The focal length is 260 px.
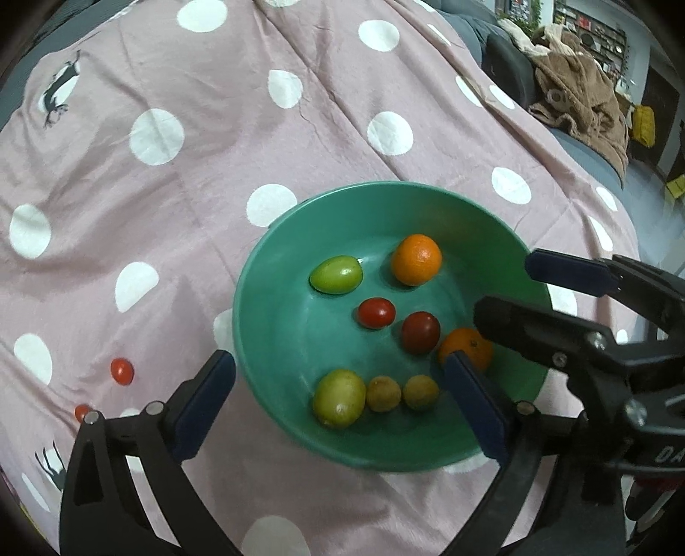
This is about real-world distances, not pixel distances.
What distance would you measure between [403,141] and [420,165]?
1.62 inches

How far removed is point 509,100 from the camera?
390 millimetres

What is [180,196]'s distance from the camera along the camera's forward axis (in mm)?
262

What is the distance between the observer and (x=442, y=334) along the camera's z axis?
0.673ft

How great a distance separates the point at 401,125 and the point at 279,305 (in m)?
0.299

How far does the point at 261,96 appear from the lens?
0.281 meters

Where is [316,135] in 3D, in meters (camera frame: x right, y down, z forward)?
(-0.038, -0.207, 0.337)

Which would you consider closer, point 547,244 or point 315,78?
point 547,244

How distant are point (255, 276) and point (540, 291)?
193 millimetres

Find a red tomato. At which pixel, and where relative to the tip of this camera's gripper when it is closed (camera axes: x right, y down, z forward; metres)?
(376,312), offset (0.026, -0.009, 0.071)

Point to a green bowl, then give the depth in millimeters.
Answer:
[274,274], 190 millimeters

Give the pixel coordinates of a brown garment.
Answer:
(587, 90)

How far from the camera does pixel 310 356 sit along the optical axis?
200 mm

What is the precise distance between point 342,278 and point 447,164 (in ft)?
0.795

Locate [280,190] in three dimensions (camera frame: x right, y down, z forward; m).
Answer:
(-0.082, -0.117, 0.326)

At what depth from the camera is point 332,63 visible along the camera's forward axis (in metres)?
0.287

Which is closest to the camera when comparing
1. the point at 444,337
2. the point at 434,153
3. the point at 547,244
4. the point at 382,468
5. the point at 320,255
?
the point at 382,468

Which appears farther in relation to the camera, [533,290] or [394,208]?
[394,208]

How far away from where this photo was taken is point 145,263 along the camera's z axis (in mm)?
255

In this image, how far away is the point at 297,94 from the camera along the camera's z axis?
0.314 m
